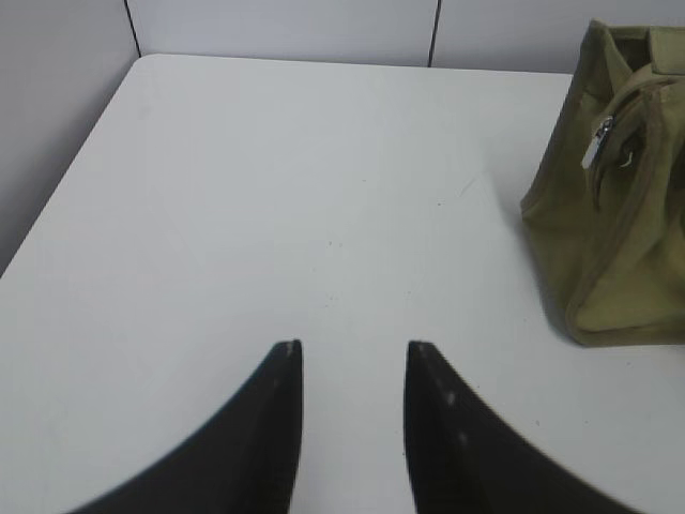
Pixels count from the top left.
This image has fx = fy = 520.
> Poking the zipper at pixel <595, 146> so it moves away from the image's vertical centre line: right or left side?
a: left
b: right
a
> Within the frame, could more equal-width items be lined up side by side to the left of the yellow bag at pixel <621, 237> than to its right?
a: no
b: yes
b
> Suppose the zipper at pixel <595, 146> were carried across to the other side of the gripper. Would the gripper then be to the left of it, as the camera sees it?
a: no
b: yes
a
